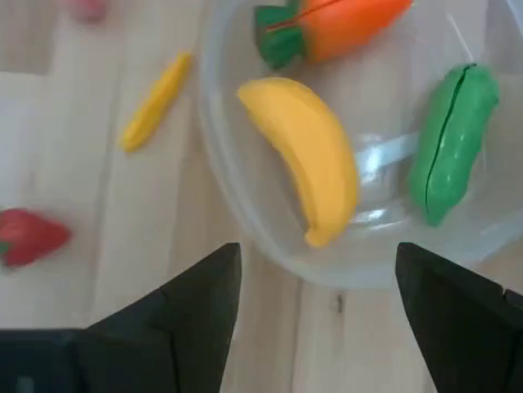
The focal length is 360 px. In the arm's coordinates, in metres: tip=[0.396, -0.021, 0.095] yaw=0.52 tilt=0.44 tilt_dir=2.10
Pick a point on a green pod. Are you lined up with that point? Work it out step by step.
Green pod: pixel (449, 142)
Spot straight below the gripper: (305, 243)
Gap right in the image ~ 0.072 m
Gap up in the image ~ 0.052 m
Image right, in the arm's axes = (cos(yaw), sin(yaw)) = (cos(0.52), sin(0.52)) = (0.868, 0.497)
Image up, in the arm's axes = (-sin(yaw), cos(yaw)) = (-0.497, 0.868)
Move = gap right * image right + gap up * image up = 0.072 * (0.868, 0.497) + 0.052 * (-0.497, 0.868) = (0.037, 0.081) m
Goal = tip + move = (0.396, -0.021) + (0.037, 0.081) = (0.433, 0.060) m
Distance to move = sqrt(0.037**2 + 0.081**2) = 0.089 m
Lined up (within 0.02 m)? 0.089 >= 0.02, so no
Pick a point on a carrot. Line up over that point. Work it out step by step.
Carrot: pixel (339, 18)
Spot straight below the gripper: (305, 243)
Gap right in the image ~ 0.015 m
Gap up in the image ~ 0.111 m
Image right, in the arm's axes = (cos(yaw), sin(yaw)) = (cos(0.52), sin(0.52)) = (0.868, 0.497)
Image up, in the arm's axes = (-sin(yaw), cos(yaw)) = (-0.497, 0.868)
Move = gap right * image right + gap up * image up = 0.015 * (0.868, 0.497) + 0.111 * (-0.497, 0.868) = (-0.042, 0.104) m
Goal = tip + move = (0.396, -0.021) + (-0.042, 0.104) = (0.354, 0.083) m
Distance to move = sqrt((-0.042)**2 + 0.104**2) = 0.112 m
Already lined up (within 0.02 m)? 0.112 >= 0.02, so no
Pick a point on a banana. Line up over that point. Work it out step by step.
Banana: pixel (304, 173)
Spot straight below the gripper: (305, 243)
Gap right in the image ~ -0.002 m
Gap up in the image ~ 0.035 m
Image right, in the arm's axes = (cos(yaw), sin(yaw)) = (cos(0.52), sin(0.52)) = (0.868, 0.497)
Image up, in the arm's axes = (-sin(yaw), cos(yaw)) = (-0.497, 0.868)
Move = gap right * image right + gap up * image up = -0.002 * (0.868, 0.497) + 0.035 * (-0.497, 0.868) = (-0.019, 0.029) m
Goal = tip + move = (0.396, -0.021) + (-0.019, 0.029) = (0.377, 0.008) m
Distance to move = sqrt((-0.019)**2 + 0.029**2) = 0.035 m
Already lined up (within 0.02 m)? 0.035 >= 0.02, so no
